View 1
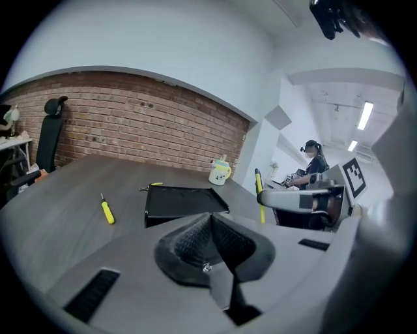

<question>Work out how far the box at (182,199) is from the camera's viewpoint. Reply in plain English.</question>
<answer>The depth is 29.0 centimeters.</answer>
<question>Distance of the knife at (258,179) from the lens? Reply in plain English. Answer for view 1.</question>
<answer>14.9 centimeters.</answer>
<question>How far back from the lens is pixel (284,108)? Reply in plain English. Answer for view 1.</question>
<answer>Pixel (284,108) sits about 80.8 centimeters away.</answer>
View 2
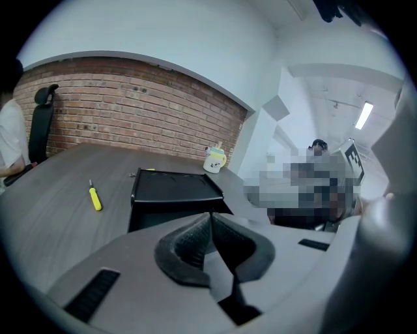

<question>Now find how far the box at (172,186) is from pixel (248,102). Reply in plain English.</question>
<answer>They're about 105.3 centimeters apart.</answer>
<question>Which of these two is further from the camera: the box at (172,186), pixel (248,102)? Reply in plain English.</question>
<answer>Pixel (248,102) lies farther out.</answer>
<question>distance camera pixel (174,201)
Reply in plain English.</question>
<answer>I'd estimate 21.2 centimeters.</answer>
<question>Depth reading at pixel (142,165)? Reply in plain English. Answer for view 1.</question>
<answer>I'd estimate 58.8 centimeters.</answer>
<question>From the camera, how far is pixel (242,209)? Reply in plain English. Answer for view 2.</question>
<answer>It's about 36.7 centimeters away.</answer>
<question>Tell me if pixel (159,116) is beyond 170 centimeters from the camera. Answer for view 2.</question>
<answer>no</answer>
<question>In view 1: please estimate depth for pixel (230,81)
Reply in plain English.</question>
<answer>72.0 centimeters or so.</answer>
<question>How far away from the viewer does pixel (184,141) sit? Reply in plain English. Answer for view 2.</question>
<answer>Roughly 87.2 centimeters from the viewpoint.</answer>
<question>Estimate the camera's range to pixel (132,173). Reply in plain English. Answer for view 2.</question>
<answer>Approximately 34.8 centimeters.</answer>
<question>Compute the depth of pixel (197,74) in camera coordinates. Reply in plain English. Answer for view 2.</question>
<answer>Somewhere near 57.8 centimeters.</answer>
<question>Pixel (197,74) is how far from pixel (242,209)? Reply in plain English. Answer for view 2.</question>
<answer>Looks like 91.2 centimeters.</answer>
